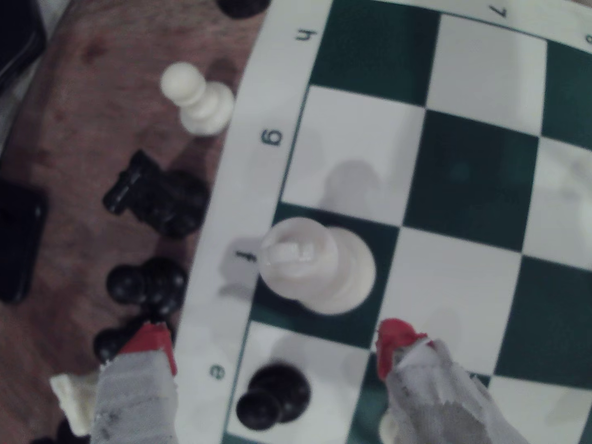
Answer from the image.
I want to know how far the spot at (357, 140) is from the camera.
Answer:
0.150 metres
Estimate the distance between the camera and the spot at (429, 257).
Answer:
0.141 metres
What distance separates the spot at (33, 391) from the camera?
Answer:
0.162 metres
